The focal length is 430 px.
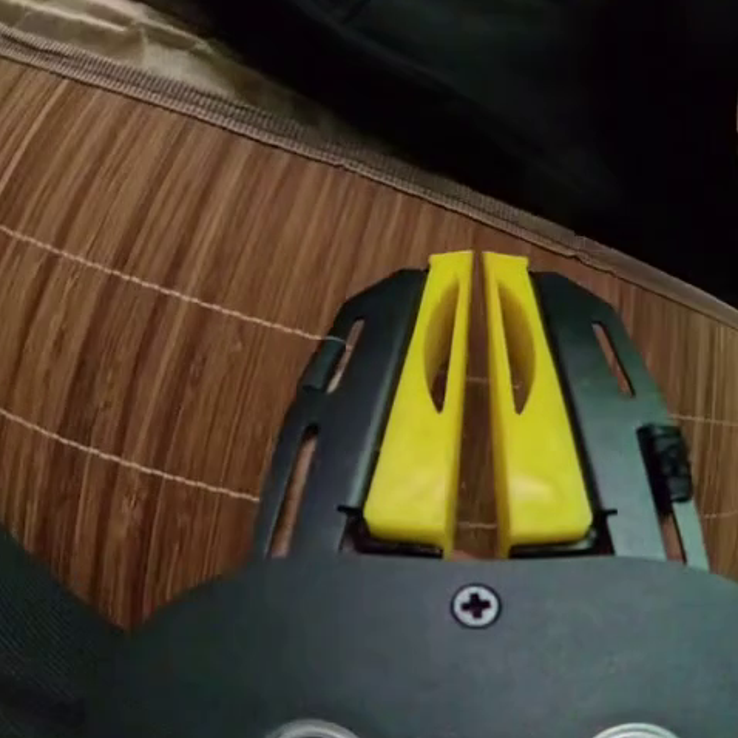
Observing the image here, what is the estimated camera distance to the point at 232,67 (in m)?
0.194

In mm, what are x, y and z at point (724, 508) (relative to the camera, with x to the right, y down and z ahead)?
(267, 129, 264)

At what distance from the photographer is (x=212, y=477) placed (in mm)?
181

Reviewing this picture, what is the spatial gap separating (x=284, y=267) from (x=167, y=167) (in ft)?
0.250

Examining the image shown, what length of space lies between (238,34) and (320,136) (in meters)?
0.080

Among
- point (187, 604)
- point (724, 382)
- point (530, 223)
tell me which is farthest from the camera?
point (724, 382)

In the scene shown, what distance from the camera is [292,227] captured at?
0.198 meters

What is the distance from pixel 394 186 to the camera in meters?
0.212

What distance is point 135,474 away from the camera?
173mm

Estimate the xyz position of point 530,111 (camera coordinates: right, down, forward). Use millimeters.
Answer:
(99, -163, 230)

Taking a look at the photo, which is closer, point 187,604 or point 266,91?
point 187,604

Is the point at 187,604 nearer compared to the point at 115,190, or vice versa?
the point at 187,604

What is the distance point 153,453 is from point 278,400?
0.058 metres

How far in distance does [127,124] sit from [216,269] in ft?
0.295

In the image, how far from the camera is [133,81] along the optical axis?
7.06 inches

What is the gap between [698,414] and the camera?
0.836 feet

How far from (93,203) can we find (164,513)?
0.136m

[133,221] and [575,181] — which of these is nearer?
[133,221]

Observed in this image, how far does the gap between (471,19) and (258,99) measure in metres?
0.166

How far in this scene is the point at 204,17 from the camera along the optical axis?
0.623 ft

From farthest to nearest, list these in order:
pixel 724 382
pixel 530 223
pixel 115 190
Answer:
pixel 724 382
pixel 530 223
pixel 115 190

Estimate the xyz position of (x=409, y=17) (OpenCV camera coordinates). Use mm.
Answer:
(15, -217, 214)

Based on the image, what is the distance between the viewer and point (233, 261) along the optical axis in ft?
0.624
